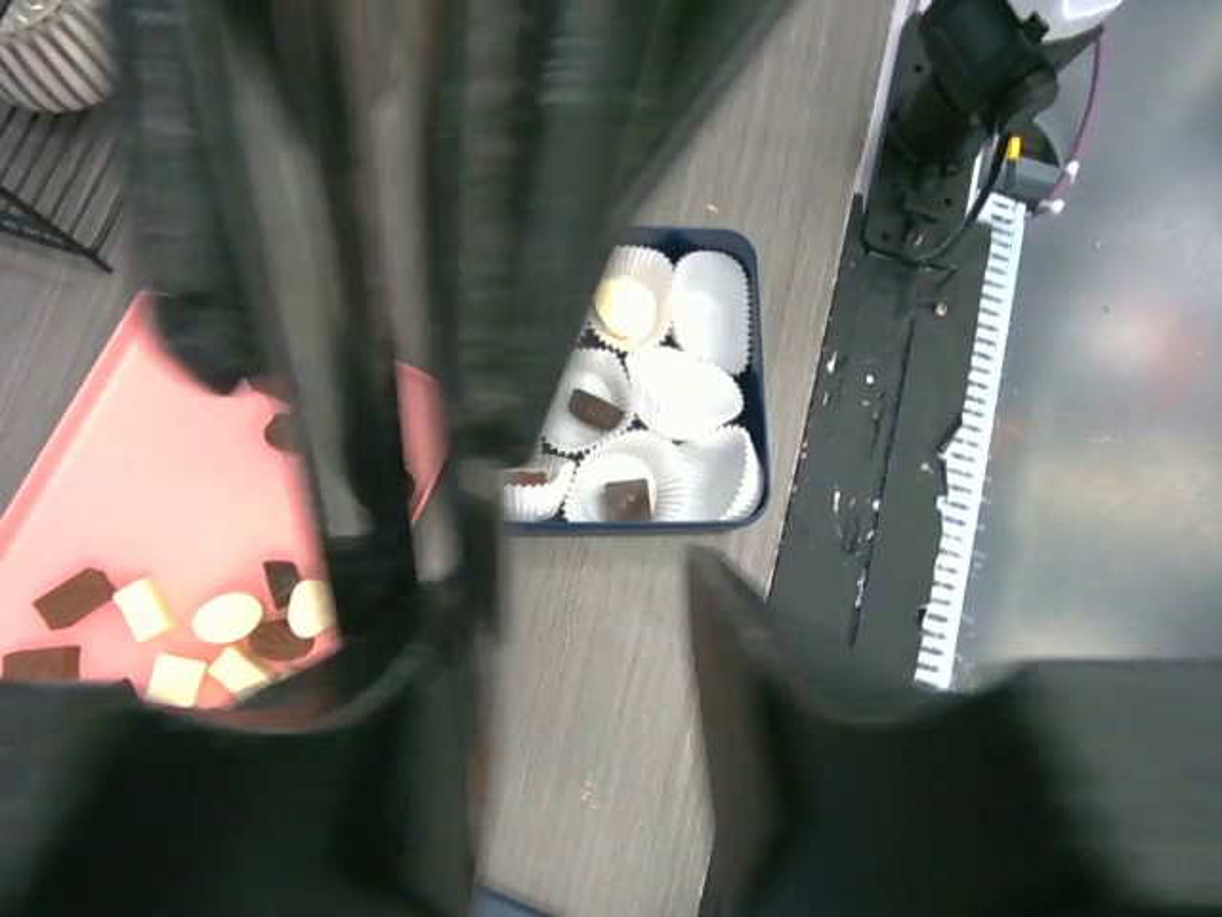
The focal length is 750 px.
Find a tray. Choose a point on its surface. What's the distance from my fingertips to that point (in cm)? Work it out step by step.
Where the fingertips would meet: pixel (595, 554), depth ≈ 14.9 cm
Tray: pixel (159, 482), depth ≈ 45.6 cm
Forward = object depth − fingertip depth = 45.6 − 14.9 = 30.7 cm
Right of the fingertips ≈ -27.5 cm
Down from the fingertips ≈ -0.6 cm
Total distance = √(forward² + right² + down²) = √(30.7² + (-27.5)² + (-0.6)²) = 41.2 cm
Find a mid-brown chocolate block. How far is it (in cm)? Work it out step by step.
Pixel: (83, 593)
Opposite edges: (44, 619), (108, 577)
Size in pixels = √((108 − 44)² + (619 − 577)²) = 77 px
Physical size ≈ 4.2 cm
Depth = focal length × physical size / size in pixels = 750 × 4.2 / 77 = 40.9 cm
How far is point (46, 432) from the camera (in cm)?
45.8
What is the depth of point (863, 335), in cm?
51.8
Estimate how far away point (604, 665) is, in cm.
46.4
